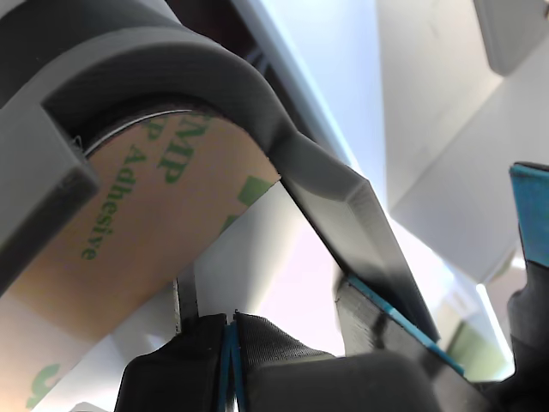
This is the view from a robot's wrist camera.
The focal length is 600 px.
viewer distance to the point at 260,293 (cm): 14
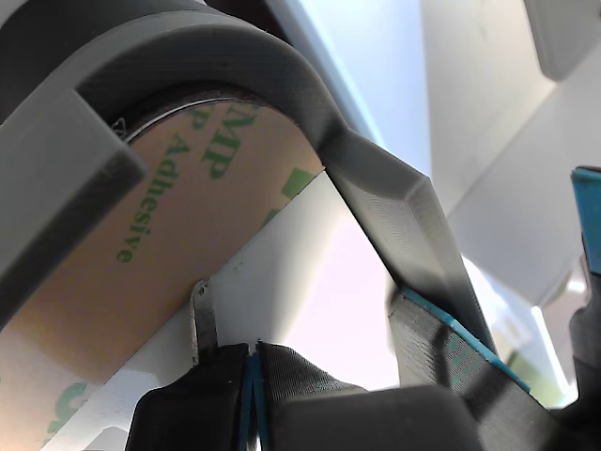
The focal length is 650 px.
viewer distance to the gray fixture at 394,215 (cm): 12
